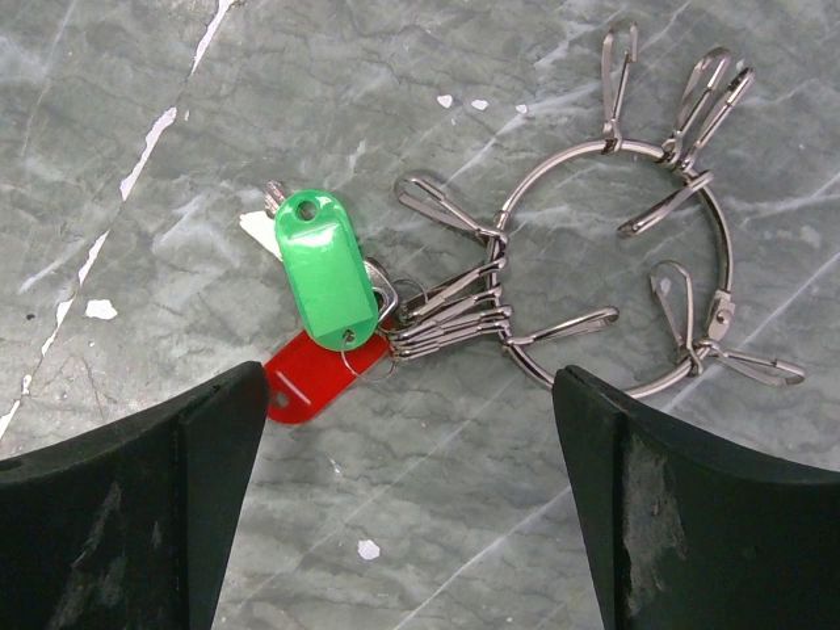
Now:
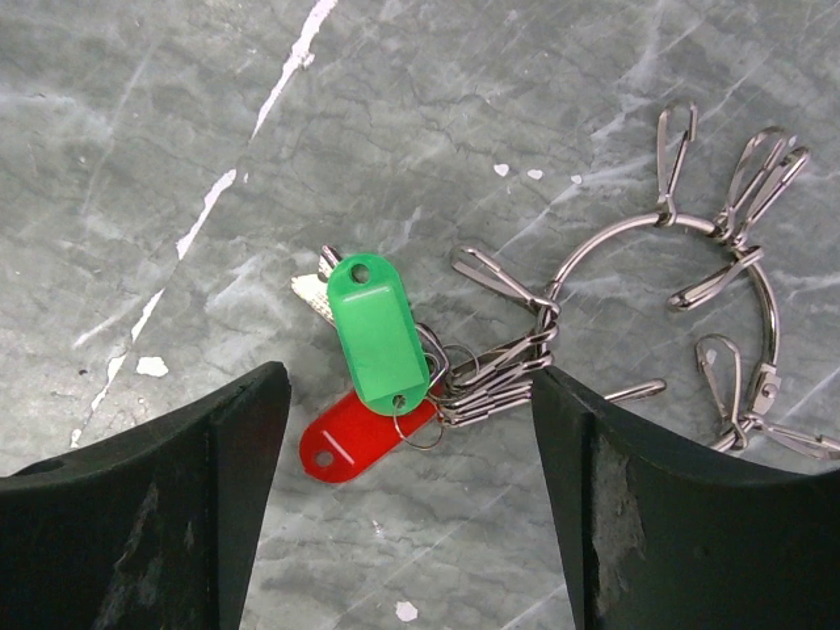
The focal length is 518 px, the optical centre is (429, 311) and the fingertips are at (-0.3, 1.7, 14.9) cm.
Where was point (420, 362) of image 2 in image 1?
[369, 296]
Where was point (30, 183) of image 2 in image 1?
out of view
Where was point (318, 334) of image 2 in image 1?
[267, 271]
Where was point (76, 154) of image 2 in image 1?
[12, 95]
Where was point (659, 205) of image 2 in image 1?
[606, 132]
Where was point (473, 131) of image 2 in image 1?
[414, 63]
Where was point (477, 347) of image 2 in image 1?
[427, 281]
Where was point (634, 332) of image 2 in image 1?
[586, 262]
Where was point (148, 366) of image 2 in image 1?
[97, 309]
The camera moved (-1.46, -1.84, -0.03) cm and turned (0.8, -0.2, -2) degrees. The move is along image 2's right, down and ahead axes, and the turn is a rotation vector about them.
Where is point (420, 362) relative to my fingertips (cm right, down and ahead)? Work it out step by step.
In image 1: (369, 296)
Lens distortion: small
With the camera's turn undone = (369, 296) rotated by (-0.8, 0.2, 2) degrees = (371, 301)
Parallax in y = 301 - 362 = -61 px
Pixels from centre = 301 - 311 = -10 px
Depth = (focal length * move down - pixels from centre * move ahead) / parallax = (518 * (-1.84) - (-10) * (-0.03)) / (-61) = (-953.12 - 0.3) / (-61) = -953.42 / (-61) = 15.6 cm
Right of the camera = (x - centre x) * depth / focal length = (420 - 429) * 15.6 / 518 = -0.3 cm
Down from the camera = (y - centre y) * depth / focal length = (362 - 311) * 15.6 / 518 = 1.5 cm
Offset = (right, down, depth) - fingertips = (-0.3, 1.5, 15.6) - (-0.3, 1.7, 14.9) = (0.0, -0.2, 0.7) cm
Between the fingers? maybe
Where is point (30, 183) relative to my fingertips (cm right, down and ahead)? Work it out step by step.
In image 1: out of view, so can't triangulate
Depth ≈ 14.6 cm
Right of the camera ≈ -11.4 cm
Down from the camera ≈ -3.7 cm
Offset = (right, down, depth) - fingertips = (-11.4, -3.7, 14.6) - (-0.3, 1.7, 14.9) = (-11.1, -5.4, -0.3) cm
Between the fingers? no
